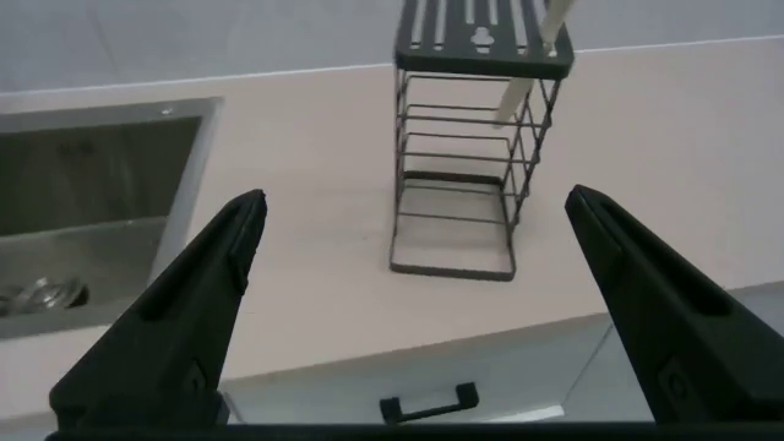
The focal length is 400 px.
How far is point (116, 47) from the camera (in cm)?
62.9
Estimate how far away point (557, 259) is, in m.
0.38
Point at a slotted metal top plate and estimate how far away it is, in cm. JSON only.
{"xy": [472, 37], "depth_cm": 25.4}
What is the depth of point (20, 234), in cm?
61.3
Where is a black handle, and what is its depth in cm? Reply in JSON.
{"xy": [467, 392], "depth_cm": 40.9}
